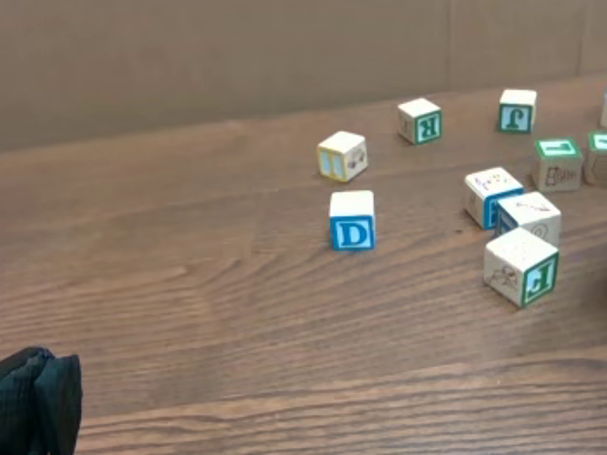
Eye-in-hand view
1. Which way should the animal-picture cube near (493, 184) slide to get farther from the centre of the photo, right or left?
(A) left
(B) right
(B)
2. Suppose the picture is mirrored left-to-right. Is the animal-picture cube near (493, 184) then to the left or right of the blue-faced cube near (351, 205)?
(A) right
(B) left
(B)
